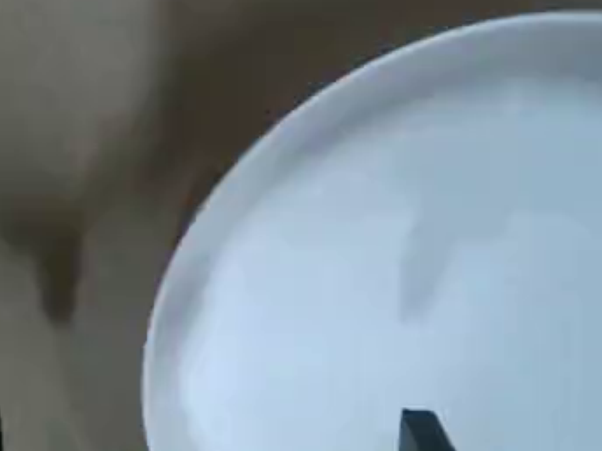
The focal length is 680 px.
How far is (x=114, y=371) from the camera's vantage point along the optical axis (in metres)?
0.18

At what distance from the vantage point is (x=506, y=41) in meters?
0.15

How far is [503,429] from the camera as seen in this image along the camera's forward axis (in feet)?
0.67

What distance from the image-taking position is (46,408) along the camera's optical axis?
184 mm

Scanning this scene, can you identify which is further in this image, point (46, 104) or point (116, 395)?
point (116, 395)

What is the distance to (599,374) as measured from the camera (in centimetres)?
20.2

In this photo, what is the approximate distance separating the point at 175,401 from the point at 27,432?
4.6 cm

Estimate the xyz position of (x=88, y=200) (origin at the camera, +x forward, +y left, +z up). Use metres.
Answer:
(0.165, 0.053, 0.006)

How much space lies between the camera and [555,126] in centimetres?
17.2

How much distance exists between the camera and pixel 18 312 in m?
0.17

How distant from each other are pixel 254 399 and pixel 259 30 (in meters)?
0.10

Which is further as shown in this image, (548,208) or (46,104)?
(548,208)

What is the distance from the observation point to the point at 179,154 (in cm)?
16.3

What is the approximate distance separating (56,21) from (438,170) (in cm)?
9.8

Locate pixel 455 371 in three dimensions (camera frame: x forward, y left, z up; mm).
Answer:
(194, -43, -40)

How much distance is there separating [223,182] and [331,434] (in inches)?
3.25

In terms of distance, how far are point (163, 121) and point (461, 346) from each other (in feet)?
0.33

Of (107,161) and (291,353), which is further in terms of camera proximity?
(291,353)

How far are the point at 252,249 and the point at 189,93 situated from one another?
0.04 m

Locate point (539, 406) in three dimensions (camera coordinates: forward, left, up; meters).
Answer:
(0.203, -0.068, -0.052)

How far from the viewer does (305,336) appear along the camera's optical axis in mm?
182
